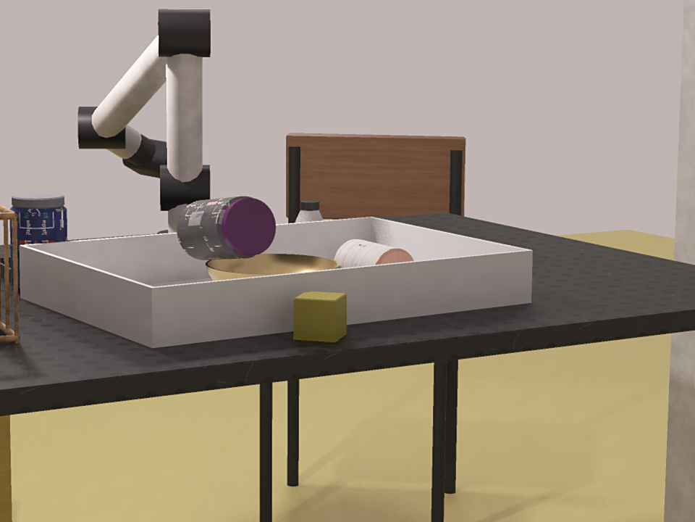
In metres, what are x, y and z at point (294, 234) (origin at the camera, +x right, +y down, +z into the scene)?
(-0.082, -0.041, 2.778)

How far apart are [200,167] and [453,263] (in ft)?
2.00

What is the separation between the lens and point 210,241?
97.36 inches

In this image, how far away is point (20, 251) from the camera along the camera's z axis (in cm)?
253.0

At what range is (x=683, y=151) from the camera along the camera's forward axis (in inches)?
146.99

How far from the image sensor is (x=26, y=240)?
8.431ft

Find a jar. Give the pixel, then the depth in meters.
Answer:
[226, 228], 2.434 meters

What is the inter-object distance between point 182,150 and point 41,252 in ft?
1.52

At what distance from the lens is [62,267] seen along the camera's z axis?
2416mm

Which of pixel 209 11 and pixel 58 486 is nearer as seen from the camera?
pixel 209 11

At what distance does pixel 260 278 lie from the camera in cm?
228.9

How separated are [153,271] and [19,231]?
0.679 feet

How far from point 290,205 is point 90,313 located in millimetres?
1909

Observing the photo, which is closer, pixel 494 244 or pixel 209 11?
pixel 494 244

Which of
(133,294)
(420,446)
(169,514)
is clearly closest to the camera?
(133,294)

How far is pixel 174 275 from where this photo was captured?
2671 millimetres

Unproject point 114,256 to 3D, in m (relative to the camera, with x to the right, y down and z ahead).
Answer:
(-0.338, -0.007, 2.611)

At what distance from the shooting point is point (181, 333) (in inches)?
88.01
